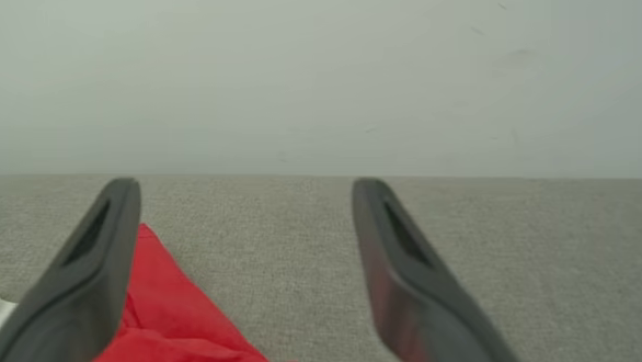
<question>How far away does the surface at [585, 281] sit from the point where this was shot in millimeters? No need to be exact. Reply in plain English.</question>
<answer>Depth: 368mm.</answer>
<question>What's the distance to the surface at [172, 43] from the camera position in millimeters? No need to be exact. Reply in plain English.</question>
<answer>Its depth is about 620mm.</answer>
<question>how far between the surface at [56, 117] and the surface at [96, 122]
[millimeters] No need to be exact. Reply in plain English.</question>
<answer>Approximately 59mm.</answer>
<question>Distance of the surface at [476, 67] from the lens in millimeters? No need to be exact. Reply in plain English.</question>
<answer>617mm or so.</answer>
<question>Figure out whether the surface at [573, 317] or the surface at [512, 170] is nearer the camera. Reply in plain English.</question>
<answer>The surface at [573, 317], it seems.</answer>
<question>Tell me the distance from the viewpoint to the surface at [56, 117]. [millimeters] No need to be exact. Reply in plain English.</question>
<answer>Roughly 676mm.</answer>
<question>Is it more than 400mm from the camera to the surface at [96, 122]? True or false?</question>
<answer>True.</answer>
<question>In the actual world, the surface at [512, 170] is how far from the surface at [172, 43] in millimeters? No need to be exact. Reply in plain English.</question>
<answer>approx 432mm</answer>
